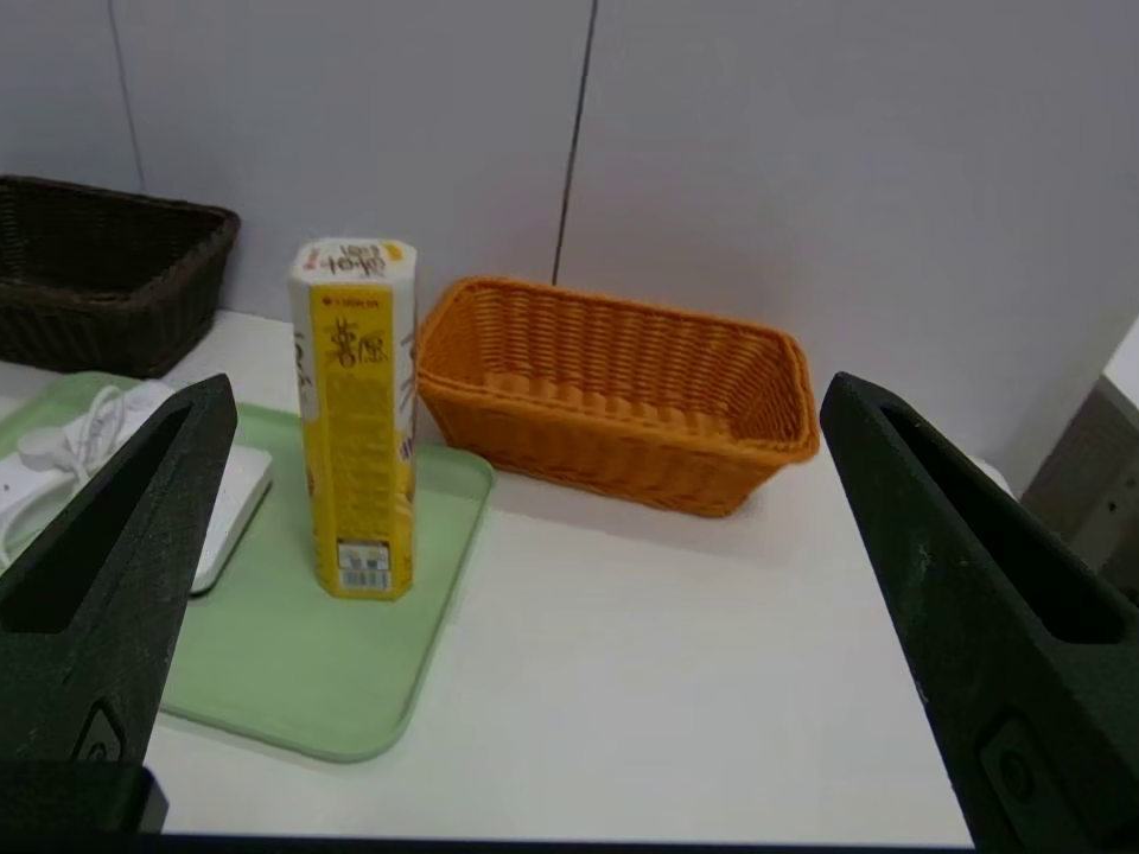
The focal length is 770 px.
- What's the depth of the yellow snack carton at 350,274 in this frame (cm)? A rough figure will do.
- 36 centimeters
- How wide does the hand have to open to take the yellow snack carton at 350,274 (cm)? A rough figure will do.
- 6 centimeters
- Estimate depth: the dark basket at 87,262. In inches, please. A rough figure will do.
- 30 inches
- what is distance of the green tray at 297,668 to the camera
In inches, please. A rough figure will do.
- 17 inches
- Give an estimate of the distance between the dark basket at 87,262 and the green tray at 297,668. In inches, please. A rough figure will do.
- 21 inches
